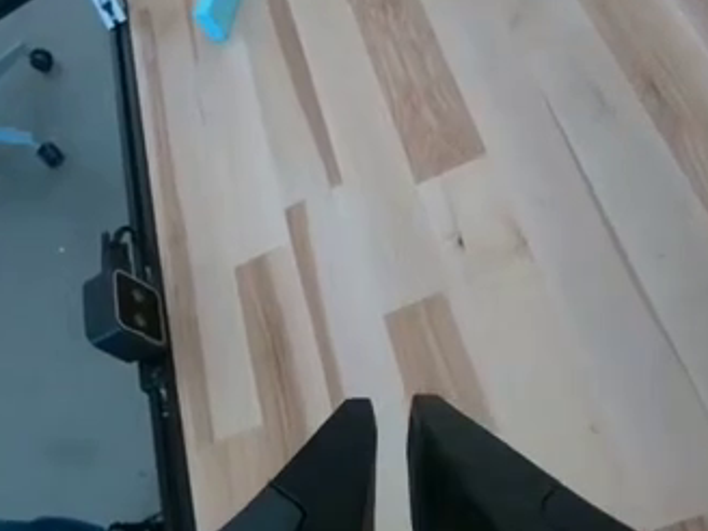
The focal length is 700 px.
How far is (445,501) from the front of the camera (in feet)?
0.275

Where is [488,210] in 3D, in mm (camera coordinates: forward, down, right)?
(414, -32, 78)

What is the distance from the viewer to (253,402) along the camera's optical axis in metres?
0.416

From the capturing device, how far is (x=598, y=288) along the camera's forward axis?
14.55 inches

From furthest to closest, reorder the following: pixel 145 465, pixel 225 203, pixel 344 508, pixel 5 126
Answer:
1. pixel 5 126
2. pixel 145 465
3. pixel 225 203
4. pixel 344 508

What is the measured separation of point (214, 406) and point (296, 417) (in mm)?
58

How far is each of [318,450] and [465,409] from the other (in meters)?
0.296

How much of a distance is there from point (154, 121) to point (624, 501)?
436 mm

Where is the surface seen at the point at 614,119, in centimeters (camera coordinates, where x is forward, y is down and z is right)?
(40.9, -8.2, 14.8)

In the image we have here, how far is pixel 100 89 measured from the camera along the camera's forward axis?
2051mm

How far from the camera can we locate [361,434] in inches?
3.53

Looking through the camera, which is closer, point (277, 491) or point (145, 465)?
point (277, 491)

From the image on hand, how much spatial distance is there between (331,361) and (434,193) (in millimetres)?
121

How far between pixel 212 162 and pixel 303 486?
1.526 ft

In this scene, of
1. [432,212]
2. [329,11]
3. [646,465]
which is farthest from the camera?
[329,11]

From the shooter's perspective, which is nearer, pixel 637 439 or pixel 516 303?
pixel 637 439

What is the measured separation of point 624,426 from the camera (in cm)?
33.5

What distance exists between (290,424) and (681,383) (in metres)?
0.207

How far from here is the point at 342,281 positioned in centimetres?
43.0

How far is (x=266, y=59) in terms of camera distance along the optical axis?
0.541 m

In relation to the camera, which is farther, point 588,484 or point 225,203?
point 225,203

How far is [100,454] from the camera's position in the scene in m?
1.488

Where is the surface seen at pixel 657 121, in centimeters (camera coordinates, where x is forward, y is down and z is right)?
(39.8, -7.9, 16.8)
